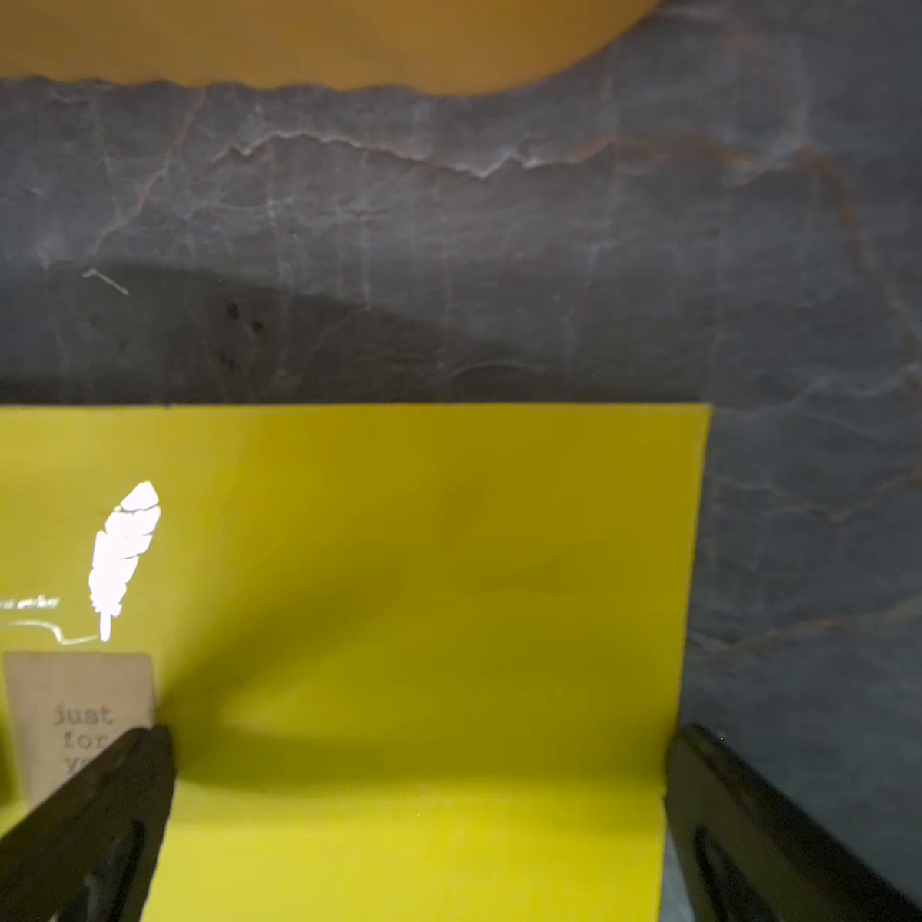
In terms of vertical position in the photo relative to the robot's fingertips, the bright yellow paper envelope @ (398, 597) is further up.
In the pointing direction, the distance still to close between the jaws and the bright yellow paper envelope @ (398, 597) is 1.0 centimetres.
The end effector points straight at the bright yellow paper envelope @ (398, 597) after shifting 0.5 centimetres to the left and 2.5 centimetres up.
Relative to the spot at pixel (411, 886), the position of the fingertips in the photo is higher.
